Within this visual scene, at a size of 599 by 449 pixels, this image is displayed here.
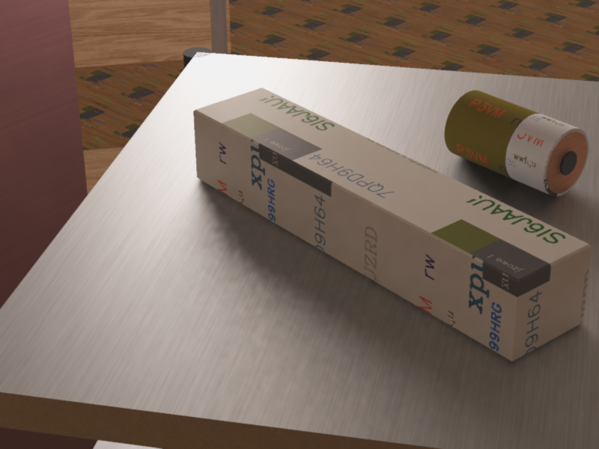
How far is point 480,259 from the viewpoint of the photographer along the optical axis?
1.634 feet

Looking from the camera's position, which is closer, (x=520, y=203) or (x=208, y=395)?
(x=208, y=395)

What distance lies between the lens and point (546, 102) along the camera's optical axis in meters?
0.712

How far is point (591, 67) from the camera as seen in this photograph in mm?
3942

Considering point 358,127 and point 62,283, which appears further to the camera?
point 358,127

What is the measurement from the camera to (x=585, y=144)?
2.022ft

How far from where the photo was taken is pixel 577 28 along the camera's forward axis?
4.223 m

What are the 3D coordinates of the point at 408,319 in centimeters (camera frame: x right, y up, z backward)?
(4.3, -3.8, -52.8)

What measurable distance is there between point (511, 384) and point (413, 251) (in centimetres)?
6.9

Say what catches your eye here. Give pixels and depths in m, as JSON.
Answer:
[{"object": "battery", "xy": [517, 142], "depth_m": 0.611}]

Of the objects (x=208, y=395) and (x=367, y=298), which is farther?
(x=367, y=298)

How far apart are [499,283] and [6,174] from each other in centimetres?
89.2

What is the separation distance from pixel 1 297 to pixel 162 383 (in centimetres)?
89.6

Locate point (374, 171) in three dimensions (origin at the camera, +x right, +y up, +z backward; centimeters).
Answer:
(3.1, 2.2, -56.2)

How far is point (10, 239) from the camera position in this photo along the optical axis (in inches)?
52.65

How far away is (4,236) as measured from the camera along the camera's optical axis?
133.1cm

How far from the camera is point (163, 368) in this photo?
1.644 ft

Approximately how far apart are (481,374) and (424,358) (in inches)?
0.90
